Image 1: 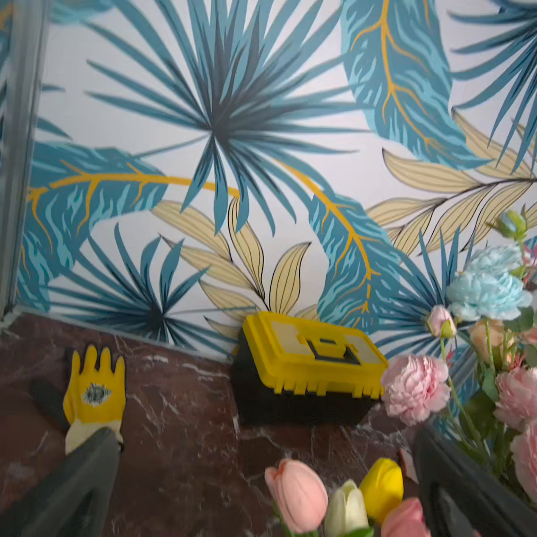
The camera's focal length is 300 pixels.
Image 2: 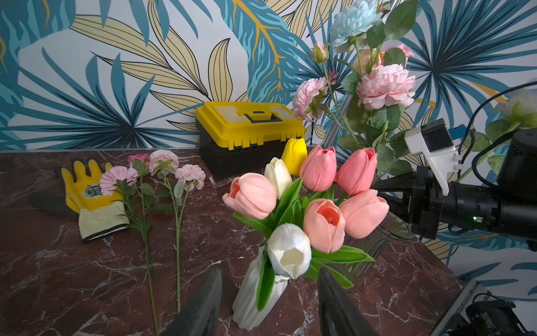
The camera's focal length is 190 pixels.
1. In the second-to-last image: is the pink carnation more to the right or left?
right
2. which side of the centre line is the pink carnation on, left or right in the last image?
right
